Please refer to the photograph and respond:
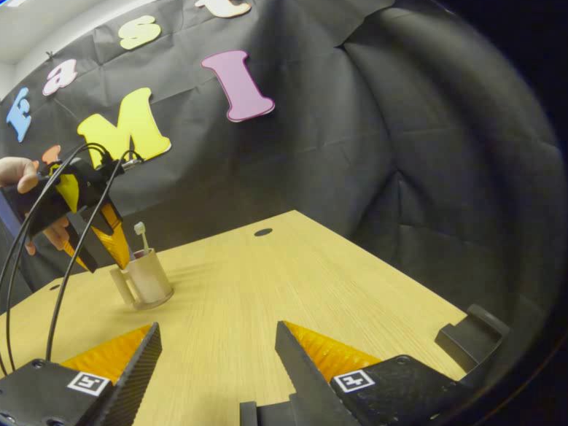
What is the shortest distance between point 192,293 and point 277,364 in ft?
0.838

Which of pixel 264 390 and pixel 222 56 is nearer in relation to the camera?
pixel 264 390

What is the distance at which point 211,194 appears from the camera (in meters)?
0.725

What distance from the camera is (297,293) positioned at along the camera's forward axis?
1.039ft

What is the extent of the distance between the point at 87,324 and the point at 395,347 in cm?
51.5

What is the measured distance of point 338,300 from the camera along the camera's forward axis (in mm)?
276

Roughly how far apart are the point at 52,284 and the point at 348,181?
1.337 meters

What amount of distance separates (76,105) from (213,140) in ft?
2.182

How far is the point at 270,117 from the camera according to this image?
0.696 m

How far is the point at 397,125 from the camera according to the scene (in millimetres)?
663

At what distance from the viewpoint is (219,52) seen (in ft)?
2.099

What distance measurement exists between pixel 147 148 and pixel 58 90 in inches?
27.12

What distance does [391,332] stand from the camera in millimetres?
192

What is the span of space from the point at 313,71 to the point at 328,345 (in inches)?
34.27

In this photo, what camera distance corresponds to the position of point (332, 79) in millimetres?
694

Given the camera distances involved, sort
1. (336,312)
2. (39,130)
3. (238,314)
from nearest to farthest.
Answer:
(336,312)
(238,314)
(39,130)

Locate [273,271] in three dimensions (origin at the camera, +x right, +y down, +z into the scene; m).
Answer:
(-0.015, 0.118, 0.406)

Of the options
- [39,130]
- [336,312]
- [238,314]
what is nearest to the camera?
[336,312]

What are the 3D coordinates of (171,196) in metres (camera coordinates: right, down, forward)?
(-0.364, -0.065, 0.701)

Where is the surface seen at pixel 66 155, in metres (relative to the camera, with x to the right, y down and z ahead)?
(-0.846, -0.297, 0.611)

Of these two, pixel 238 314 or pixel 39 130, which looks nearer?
pixel 238 314

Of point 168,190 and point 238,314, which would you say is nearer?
point 238,314

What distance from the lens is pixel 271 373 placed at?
0.174 metres
